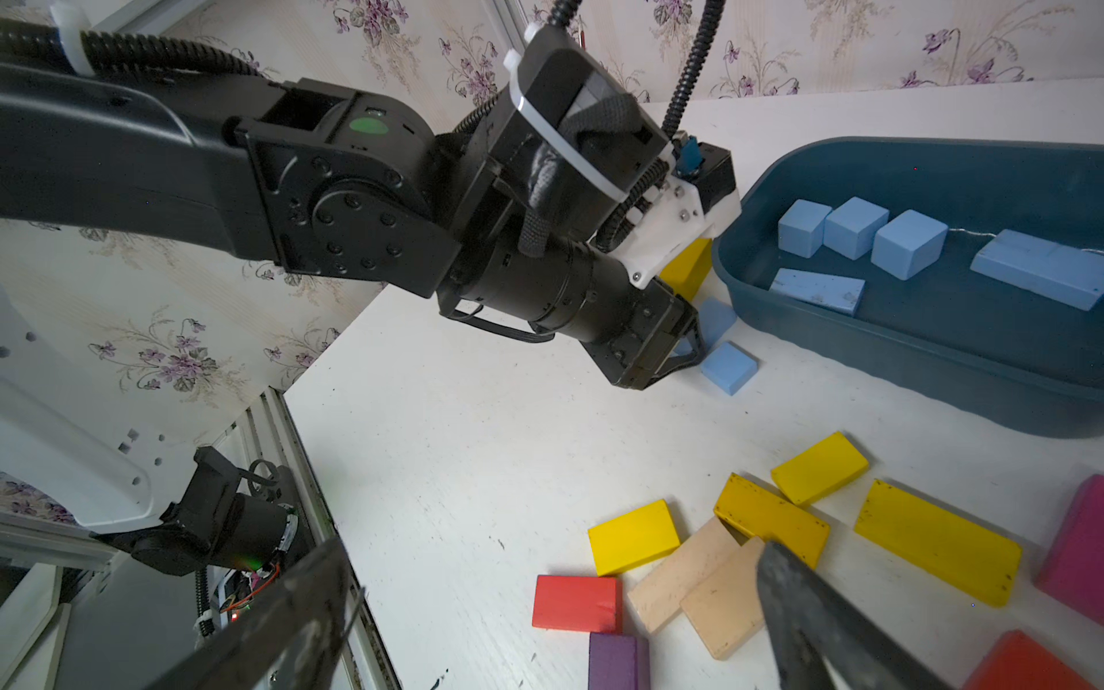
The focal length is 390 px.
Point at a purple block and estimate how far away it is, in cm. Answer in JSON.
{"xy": [618, 664], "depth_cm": 22.3}
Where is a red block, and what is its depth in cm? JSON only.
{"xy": [572, 602], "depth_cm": 26.1}
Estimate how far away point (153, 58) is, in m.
0.142
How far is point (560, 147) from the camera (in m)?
0.163
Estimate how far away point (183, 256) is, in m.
0.541
